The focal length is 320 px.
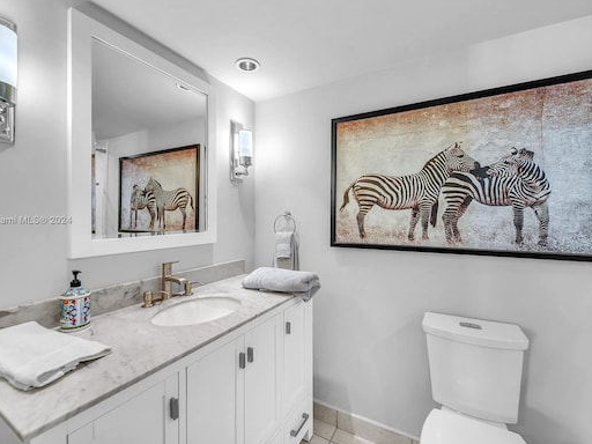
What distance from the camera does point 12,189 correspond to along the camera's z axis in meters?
1.10

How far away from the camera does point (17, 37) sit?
111cm

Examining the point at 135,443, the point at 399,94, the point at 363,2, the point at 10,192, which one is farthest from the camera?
the point at 399,94

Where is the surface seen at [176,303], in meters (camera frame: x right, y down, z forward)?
(-0.58, 0.39, 1.52)

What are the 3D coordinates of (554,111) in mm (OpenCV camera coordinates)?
(1164, -498, 1434)

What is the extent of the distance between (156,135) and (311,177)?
3.11ft

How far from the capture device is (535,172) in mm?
1462

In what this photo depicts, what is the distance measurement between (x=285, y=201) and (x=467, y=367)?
1.38 meters

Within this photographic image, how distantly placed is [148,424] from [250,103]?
197cm

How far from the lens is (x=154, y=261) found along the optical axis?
1.61 metres

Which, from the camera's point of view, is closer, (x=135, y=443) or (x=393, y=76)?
(x=135, y=443)

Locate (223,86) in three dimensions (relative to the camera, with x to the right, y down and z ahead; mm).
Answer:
(-462, -867, 2013)

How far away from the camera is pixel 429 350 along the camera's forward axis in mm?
1559

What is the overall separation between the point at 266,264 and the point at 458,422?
1394 millimetres

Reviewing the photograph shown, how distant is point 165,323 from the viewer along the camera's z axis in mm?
1469

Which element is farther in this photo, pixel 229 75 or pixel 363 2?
pixel 229 75

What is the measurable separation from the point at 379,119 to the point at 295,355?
1.40 m

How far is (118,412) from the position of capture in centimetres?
86

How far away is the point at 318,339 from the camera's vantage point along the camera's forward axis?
209 cm

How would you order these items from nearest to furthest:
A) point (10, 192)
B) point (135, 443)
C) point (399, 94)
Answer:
point (135, 443), point (10, 192), point (399, 94)

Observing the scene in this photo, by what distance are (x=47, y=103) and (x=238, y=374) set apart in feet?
4.19

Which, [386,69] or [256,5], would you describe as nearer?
[256,5]

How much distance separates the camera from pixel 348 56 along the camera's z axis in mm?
1706
